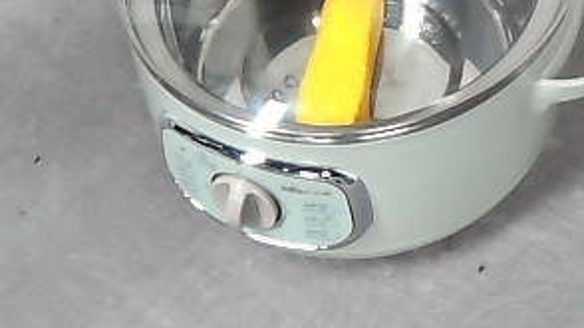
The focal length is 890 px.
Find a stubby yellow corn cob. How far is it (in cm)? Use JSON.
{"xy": [336, 94], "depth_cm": 47.9}
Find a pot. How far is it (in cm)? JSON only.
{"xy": [438, 106], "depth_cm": 42.3}
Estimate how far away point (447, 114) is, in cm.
41.0
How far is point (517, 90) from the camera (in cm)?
42.6
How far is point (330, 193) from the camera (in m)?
0.436
